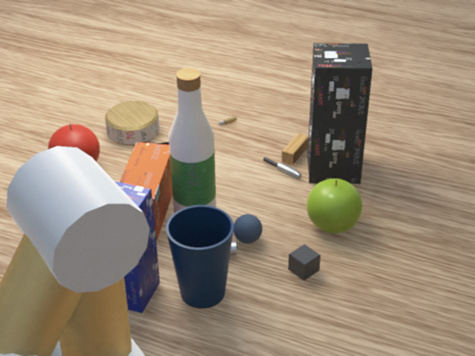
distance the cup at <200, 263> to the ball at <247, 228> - 14.4 cm
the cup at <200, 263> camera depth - 98.0 cm
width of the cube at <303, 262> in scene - 4.3 cm
